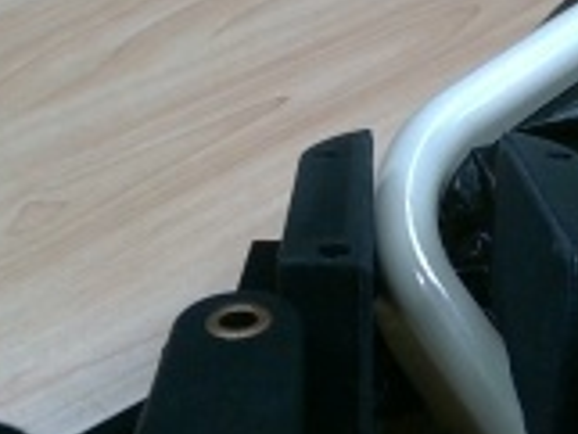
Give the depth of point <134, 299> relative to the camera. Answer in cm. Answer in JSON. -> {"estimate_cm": 26.4}
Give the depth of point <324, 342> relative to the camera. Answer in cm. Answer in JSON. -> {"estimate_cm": 7.9}
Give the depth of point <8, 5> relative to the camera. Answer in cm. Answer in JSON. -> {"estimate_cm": 34.5}
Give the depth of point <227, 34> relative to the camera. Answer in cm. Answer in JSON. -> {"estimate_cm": 33.0}
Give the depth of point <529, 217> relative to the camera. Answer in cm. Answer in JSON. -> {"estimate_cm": 8.7}
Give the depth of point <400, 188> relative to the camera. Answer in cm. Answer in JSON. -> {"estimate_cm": 9.9}
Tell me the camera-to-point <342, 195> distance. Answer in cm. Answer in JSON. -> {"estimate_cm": 9.2}
